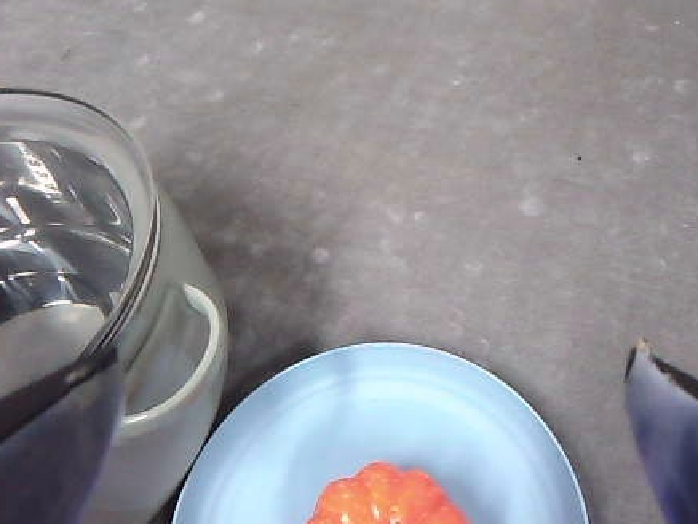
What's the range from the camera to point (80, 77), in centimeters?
62.7 cm

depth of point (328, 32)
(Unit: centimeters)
62.1 cm

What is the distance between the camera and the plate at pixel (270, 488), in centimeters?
38.9 cm

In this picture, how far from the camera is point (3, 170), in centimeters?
41.9 cm

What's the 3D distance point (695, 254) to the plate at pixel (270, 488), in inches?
11.3 in

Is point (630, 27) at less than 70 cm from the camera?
Yes

